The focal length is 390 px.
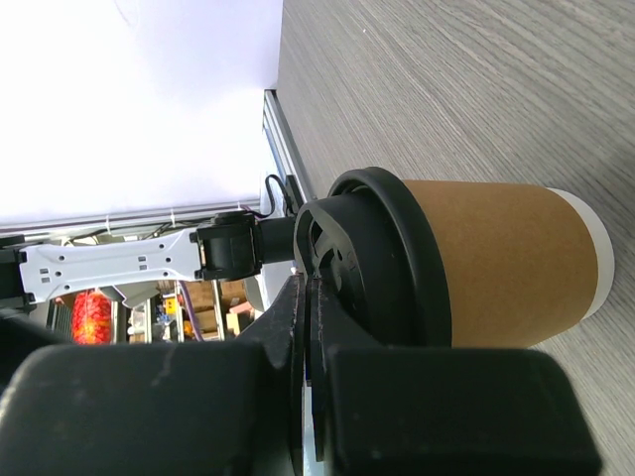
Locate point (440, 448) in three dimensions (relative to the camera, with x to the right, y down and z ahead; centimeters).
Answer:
(0.9, 1.6, 3.0)

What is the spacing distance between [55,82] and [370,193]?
26.42 inches

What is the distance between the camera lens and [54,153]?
68.5 cm

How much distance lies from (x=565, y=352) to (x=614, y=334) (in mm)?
26

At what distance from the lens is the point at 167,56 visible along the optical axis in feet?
2.01

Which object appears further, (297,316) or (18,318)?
(18,318)

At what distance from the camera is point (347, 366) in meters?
0.03

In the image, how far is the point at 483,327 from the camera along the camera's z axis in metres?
0.11

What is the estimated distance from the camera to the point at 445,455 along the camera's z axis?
0.03 metres

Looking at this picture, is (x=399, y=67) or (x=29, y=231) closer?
(x=399, y=67)

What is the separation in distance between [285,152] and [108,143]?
342 mm

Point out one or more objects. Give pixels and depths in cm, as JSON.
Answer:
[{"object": "cup", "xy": [496, 258], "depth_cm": 11.6}]

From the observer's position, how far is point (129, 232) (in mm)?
845

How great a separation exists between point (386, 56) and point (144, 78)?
50.0cm

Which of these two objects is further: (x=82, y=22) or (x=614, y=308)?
(x=82, y=22)

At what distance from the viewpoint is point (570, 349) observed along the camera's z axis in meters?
0.17

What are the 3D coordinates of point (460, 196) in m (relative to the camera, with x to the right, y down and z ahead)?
(0.046, -0.013, 0.127)

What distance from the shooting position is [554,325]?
134mm
